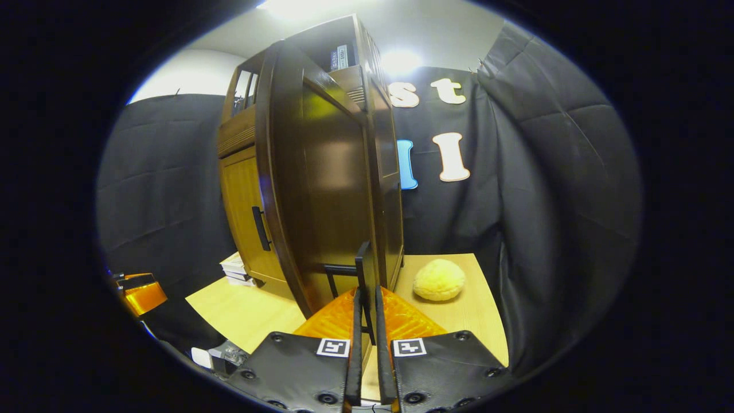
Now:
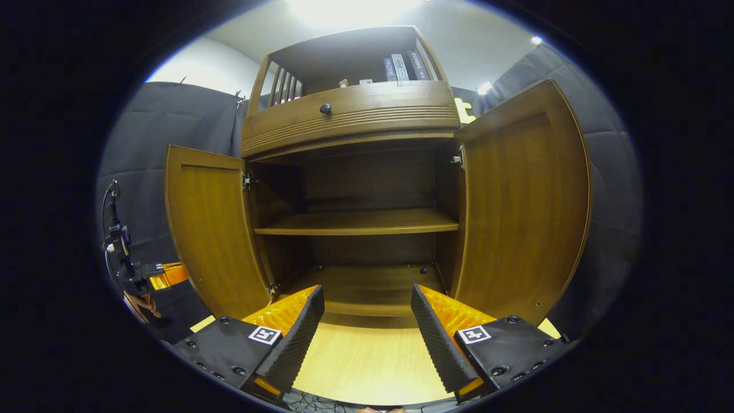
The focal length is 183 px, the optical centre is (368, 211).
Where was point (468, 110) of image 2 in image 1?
[457, 90]
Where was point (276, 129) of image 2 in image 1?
[236, 135]
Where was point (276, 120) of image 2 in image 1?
[236, 126]
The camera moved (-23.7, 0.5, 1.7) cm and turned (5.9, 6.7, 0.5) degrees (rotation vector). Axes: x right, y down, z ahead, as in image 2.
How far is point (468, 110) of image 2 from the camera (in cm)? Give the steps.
In image 1: (457, 90)
Lens distortion: too large to triangulate
Depth ≈ 96.6 cm
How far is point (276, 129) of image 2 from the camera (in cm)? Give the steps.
In image 1: (236, 135)
Lens distortion: too large to triangulate
Depth ≈ 37.7 cm
